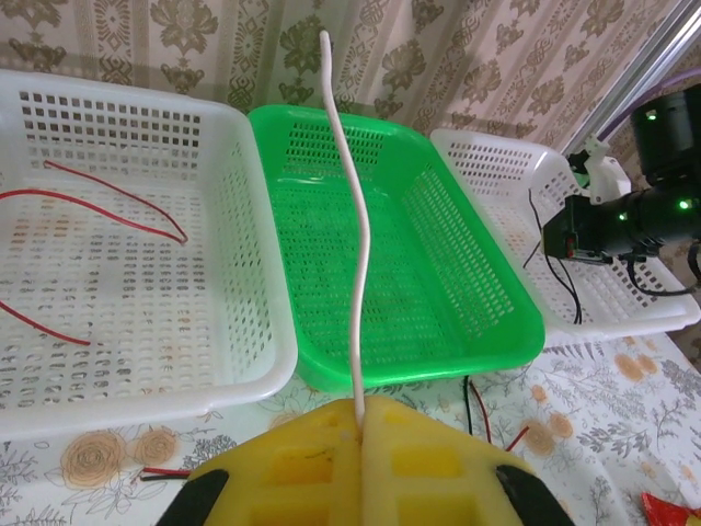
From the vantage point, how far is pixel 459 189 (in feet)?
1.723

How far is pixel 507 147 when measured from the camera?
66.6cm

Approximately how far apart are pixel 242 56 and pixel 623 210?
454 mm

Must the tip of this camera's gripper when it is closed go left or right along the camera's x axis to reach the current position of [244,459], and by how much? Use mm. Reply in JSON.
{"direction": "left", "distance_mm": 19}

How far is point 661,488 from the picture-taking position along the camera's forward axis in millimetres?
452

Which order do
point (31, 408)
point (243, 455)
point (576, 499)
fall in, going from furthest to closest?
point (576, 499) > point (31, 408) > point (243, 455)

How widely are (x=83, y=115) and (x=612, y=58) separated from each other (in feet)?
2.510

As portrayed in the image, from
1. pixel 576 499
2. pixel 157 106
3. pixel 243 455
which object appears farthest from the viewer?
pixel 157 106

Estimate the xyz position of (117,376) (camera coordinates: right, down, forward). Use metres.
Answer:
(-0.193, 0.092, 0.345)

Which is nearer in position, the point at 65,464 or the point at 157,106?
the point at 65,464

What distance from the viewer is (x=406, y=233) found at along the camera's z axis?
1.920 ft

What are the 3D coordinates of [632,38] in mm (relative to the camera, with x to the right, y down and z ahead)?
(442, -357, 670)

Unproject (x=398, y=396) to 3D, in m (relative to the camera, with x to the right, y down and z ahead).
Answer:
(0.044, 0.132, 0.424)

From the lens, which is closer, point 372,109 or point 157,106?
point 157,106

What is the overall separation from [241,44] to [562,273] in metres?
0.549

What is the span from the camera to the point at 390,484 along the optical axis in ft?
0.197

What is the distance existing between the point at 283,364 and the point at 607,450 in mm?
392

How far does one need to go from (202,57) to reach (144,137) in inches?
4.76

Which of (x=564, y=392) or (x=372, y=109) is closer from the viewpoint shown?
(x=564, y=392)

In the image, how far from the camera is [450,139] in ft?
2.033

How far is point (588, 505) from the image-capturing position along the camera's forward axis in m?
0.410

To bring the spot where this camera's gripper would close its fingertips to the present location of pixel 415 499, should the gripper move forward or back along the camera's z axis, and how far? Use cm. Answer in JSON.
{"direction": "back", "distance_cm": 3.5}

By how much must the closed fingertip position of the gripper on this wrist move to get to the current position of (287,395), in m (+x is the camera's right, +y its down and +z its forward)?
(-0.062, 0.085, 0.293)

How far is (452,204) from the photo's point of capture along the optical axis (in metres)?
0.530

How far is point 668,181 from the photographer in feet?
1.219

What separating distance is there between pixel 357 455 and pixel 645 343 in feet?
2.269

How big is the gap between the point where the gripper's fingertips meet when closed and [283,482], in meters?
0.030
